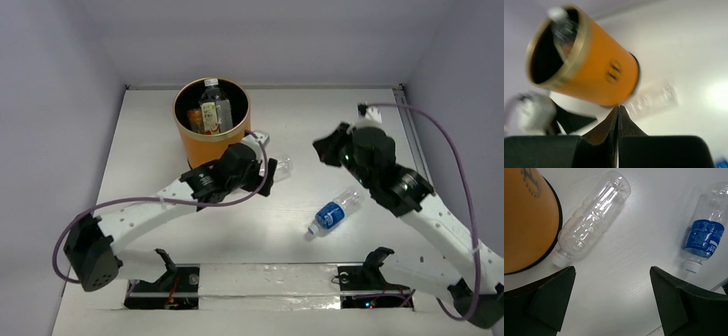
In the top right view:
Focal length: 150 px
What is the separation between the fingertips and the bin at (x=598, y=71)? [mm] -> The distance separating the bin at (x=598, y=71) from the fingertips is 234 mm.
